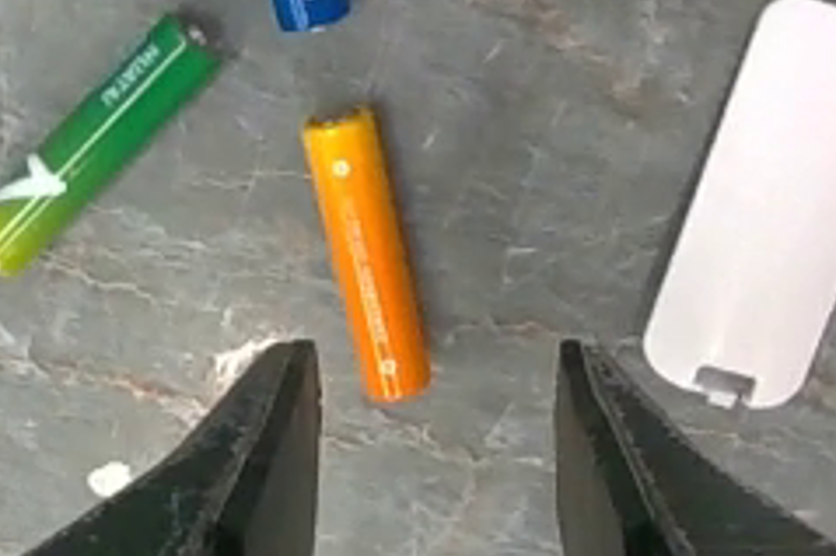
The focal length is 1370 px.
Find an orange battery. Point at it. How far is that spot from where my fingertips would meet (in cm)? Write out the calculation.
Where the fingertips would meet: at (431, 369), depth ≈ 14.9 cm
Orange battery: at (337, 145), depth ≈ 18.9 cm
Forward = object depth − fingertip depth = 18.9 − 14.9 = 4.0 cm
Right of the fingertips ≈ -1.4 cm
Down from the fingertips ≈ -2.6 cm
Distance = √(forward² + right² + down²) = √(4.0² + (-1.4)² + (-2.6)²) = 5.0 cm
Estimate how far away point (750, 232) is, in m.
0.204
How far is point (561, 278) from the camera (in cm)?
20.8
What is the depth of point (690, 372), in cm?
20.6
